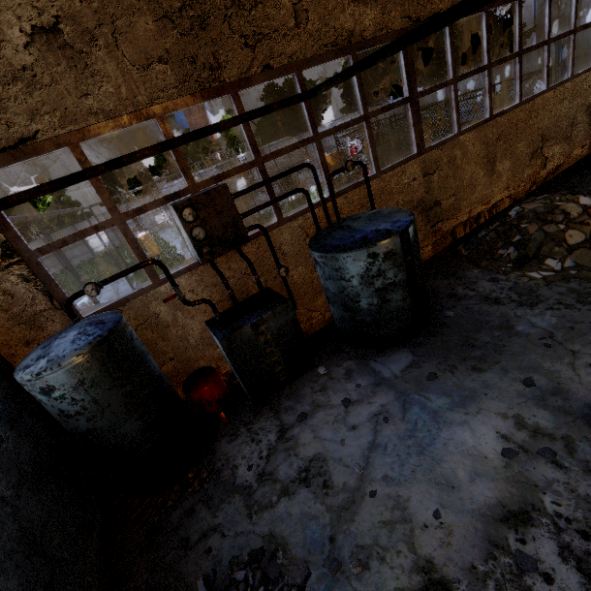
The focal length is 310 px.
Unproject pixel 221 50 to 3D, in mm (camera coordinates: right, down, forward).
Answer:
(-1174, -3854, 4919)

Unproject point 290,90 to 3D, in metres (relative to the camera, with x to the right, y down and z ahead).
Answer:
(-0.59, -21.36, 32.60)

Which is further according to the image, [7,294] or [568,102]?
[568,102]

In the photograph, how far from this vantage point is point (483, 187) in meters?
8.85

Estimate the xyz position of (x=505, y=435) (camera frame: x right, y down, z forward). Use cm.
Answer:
(265, 177, 393)

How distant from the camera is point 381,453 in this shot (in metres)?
4.24

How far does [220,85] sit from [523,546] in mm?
7085

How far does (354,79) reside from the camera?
246 inches

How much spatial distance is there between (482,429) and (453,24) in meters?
25.0

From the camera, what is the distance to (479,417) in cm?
424

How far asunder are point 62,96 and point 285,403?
570cm

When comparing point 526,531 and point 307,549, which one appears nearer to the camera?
point 526,531

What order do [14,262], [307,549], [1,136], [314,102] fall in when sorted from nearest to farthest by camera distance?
1. [307,549]
2. [1,136]
3. [14,262]
4. [314,102]

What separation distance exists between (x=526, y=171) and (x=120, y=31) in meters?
10.9

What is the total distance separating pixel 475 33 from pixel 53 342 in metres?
23.9

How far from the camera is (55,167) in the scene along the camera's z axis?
248ft

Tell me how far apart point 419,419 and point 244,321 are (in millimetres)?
3140

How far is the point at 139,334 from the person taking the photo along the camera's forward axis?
5.39 meters

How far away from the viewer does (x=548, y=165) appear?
10.1 metres

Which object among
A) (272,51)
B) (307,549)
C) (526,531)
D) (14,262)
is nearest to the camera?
(526,531)

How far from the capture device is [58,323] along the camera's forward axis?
4.78 m

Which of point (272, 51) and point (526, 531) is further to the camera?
point (272, 51)

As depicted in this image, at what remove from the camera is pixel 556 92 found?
9331mm
